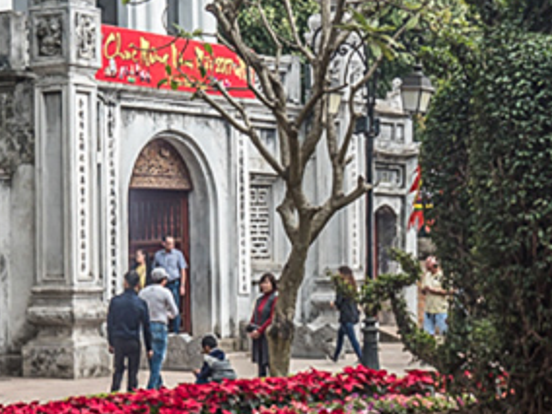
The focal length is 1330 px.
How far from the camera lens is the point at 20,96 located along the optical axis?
58.9ft

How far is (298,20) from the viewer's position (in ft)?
82.3

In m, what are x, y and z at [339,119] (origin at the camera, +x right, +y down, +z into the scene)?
(1.06, -1.47, 22.35)

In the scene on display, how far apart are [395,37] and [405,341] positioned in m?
3.94

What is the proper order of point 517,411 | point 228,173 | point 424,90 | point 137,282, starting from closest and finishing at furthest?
1. point 517,411
2. point 137,282
3. point 424,90
4. point 228,173

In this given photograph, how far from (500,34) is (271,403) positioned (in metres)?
3.36

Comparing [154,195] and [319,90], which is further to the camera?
[154,195]

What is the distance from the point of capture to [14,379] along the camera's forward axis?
16.9 m

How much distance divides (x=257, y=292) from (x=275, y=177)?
6.84 feet

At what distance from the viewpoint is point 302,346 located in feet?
69.7

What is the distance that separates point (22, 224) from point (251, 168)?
5.22 metres

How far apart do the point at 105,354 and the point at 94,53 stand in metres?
4.05

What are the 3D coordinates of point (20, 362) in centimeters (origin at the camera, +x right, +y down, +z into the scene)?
(-340, 207, 1759)

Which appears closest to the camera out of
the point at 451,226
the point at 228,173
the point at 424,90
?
the point at 451,226

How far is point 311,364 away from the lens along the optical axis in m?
19.8

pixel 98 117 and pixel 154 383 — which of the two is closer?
pixel 154 383

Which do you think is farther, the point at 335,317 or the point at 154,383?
the point at 335,317

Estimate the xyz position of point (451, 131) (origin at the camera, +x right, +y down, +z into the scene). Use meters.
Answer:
(1.37, -0.59, 10.41)

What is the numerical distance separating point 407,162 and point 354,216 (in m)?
2.68

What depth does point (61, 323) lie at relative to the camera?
1730cm

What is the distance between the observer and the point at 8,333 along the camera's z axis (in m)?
17.7

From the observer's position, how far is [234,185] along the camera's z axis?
21.2 metres

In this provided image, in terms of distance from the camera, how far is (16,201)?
17.9 m
